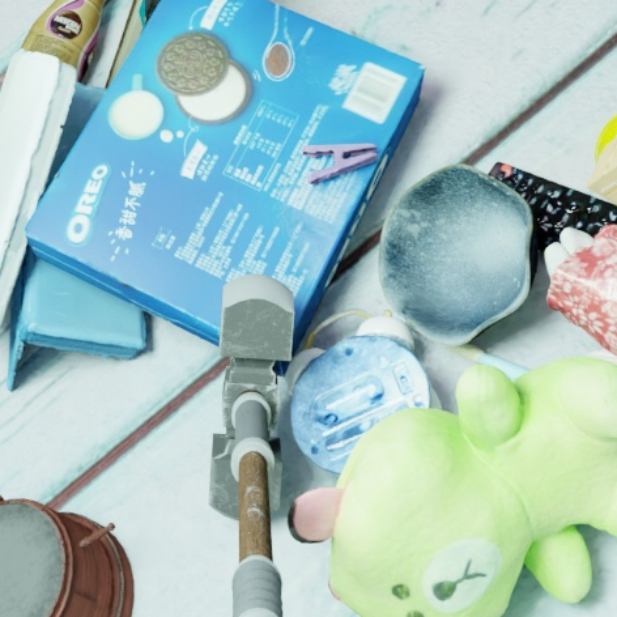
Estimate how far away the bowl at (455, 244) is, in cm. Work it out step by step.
Endpoints: (456, 164), (455, 346)
Physical size ~ 11.4 cm
Size in pixels = sqrt((456 - 455)**2 + (346 - 164)**2) = 182 px
Focal length ~ 1200 px
Depth = focal length * physical size / size in pixels = 1200 * 11.4 / 182 = 75.2 cm
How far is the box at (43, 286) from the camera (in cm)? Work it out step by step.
Endpoints: (76, 86), (131, 359)
Physical size ~ 21.7 cm
Size in pixels = sqrt((131 - 76)**2 + (359 - 86)**2) = 278 px
Depth = focal length * physical size / size in pixels = 1200 * 21.7 / 278 = 93.7 cm
